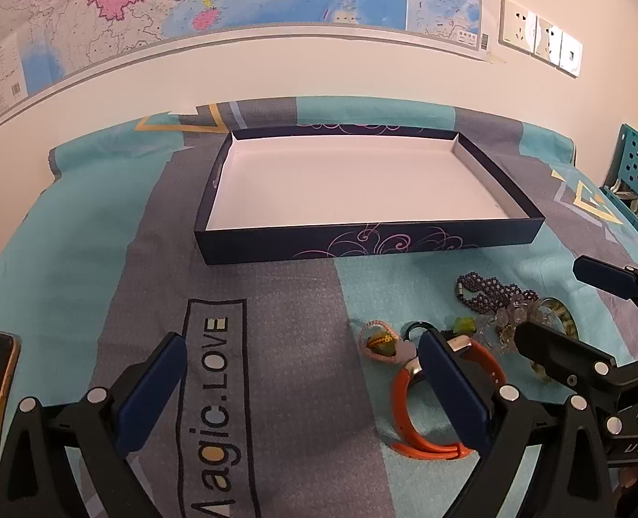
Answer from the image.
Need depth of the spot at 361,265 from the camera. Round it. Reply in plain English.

It's roughly 8 inches from the lens.

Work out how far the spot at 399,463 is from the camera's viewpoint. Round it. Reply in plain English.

Approximately 4 inches.

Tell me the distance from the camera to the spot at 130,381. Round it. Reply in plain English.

It's 3 inches away.

